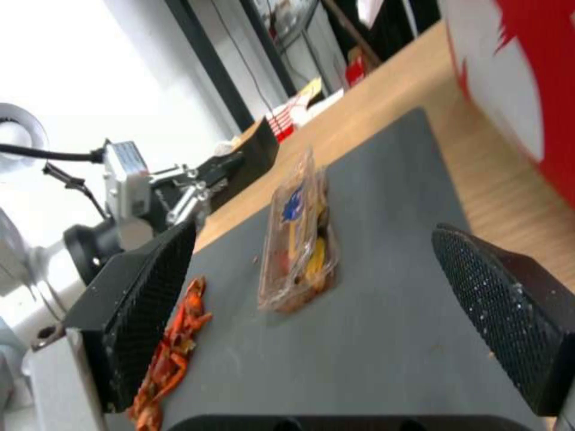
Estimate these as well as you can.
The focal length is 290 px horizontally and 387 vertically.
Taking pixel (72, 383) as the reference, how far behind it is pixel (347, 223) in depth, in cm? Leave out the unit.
32
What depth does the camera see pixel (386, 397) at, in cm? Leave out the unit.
22
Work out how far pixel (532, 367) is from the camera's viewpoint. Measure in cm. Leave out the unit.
7
